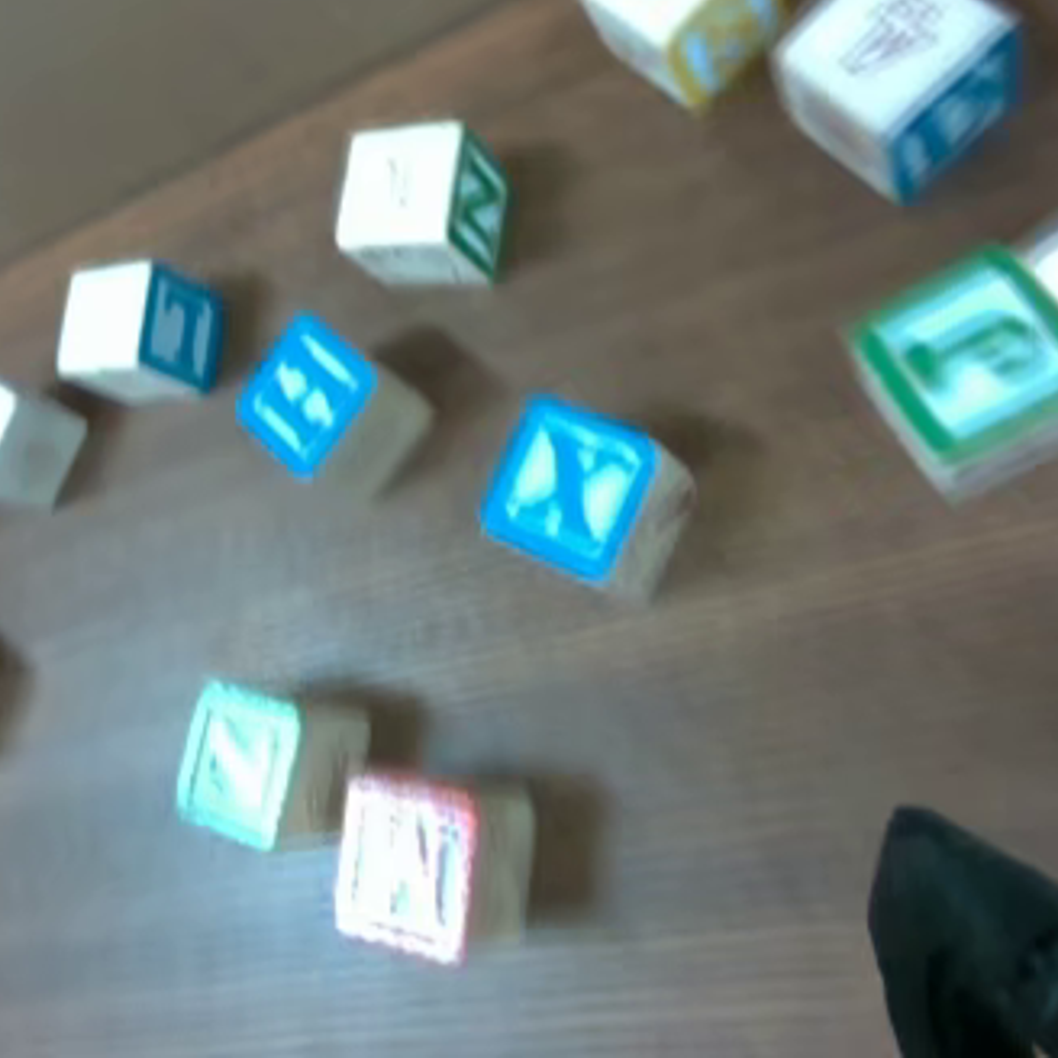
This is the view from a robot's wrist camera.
- If a sheet were pulled sideways across the picture so it covered the blue-edged cube near x=591, y=495 before the small wooden cube near x=275, y=749, which side would it come from, right or left?
= right
- Sliding the small wooden cube near x=275, y=749 toward the blue-edged cube near x=591, y=495? Push it right or left, as the camera sees it?
= right
